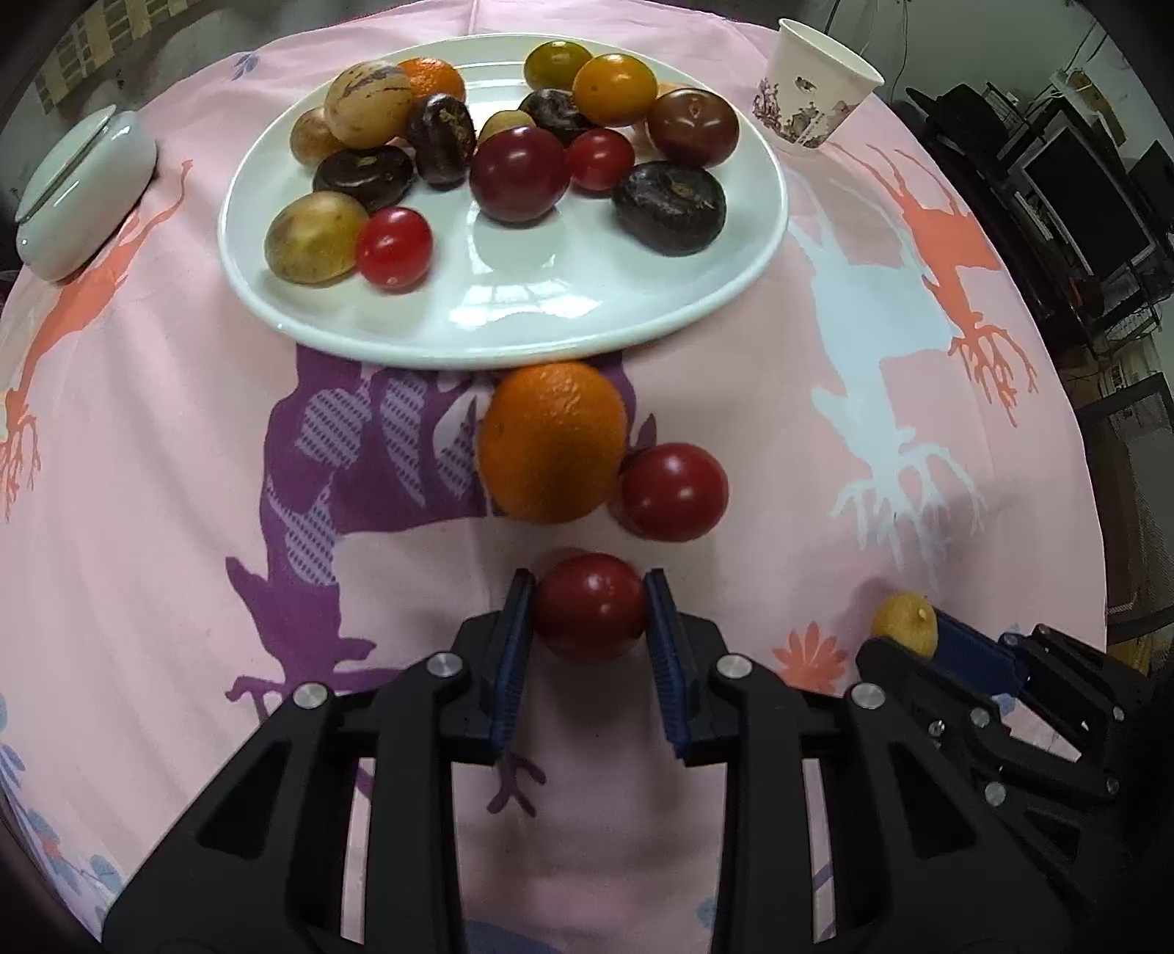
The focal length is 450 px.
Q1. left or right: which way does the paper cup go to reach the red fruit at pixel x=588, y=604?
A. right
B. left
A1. B

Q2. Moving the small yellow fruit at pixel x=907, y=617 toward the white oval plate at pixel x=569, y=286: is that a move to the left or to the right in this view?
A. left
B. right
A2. A

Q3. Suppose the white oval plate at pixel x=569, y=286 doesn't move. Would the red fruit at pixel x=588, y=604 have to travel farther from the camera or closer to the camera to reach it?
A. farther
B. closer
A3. A

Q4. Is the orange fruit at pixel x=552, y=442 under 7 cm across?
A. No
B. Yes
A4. B

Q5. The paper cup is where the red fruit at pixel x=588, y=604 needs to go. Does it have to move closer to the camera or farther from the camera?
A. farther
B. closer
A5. A

